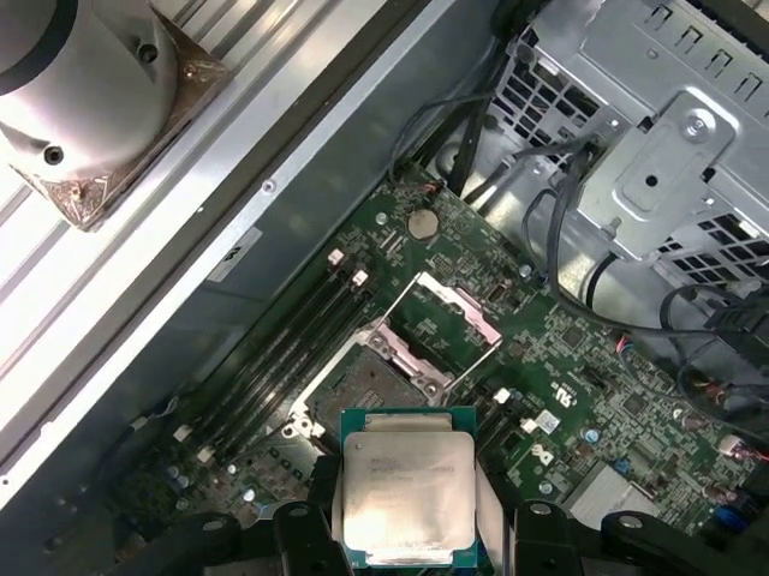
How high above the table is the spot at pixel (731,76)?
98mm
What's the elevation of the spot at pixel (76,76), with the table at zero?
82mm
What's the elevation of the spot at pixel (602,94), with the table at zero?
96mm
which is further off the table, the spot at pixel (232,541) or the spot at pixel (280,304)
the spot at pixel (232,541)
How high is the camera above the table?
332mm
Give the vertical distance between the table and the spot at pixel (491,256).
16mm
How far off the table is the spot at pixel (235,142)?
0mm
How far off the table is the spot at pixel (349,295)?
23mm
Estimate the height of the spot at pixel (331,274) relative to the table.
24mm
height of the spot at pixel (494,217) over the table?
0mm
